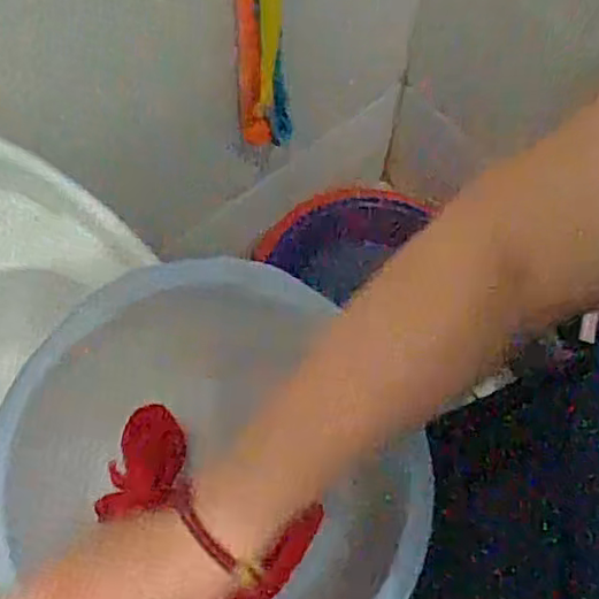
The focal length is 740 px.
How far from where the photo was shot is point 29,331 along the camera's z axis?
0.681 meters

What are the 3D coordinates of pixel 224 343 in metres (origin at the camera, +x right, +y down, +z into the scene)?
(-0.051, 0.030, 0.500)

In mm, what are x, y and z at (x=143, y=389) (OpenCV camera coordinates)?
(-106, 61, 494)

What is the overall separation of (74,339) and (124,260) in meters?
0.153

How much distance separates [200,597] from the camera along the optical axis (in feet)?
1.233

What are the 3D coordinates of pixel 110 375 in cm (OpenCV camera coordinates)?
(-12.5, 5.0, 48.4)

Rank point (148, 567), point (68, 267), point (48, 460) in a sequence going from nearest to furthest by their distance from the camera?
point (148, 567) < point (48, 460) < point (68, 267)

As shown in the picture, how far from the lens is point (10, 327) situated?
67.0 cm

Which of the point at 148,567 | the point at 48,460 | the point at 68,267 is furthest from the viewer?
the point at 68,267

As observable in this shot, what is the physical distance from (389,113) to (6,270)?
49.5 centimetres

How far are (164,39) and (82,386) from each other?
458 mm

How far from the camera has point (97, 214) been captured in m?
0.607

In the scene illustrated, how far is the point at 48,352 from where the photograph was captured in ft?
1.532

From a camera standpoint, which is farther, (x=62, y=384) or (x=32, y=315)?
(x=32, y=315)

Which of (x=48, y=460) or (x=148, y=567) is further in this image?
(x=48, y=460)

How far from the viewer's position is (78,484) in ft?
1.491

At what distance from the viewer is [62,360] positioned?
0.471 m

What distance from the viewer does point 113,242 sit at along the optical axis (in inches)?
24.03

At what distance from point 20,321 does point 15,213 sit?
106 millimetres

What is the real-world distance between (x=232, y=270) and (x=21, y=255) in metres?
0.234

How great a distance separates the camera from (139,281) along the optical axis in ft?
1.585

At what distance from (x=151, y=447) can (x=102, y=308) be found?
0.316 ft
